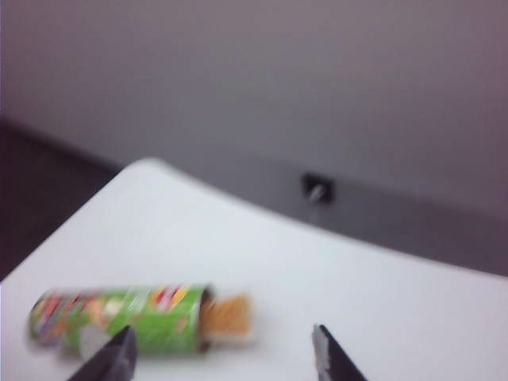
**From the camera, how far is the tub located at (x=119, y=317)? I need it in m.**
0.394

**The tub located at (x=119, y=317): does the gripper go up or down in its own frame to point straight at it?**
down

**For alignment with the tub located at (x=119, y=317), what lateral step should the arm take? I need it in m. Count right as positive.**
-0.146

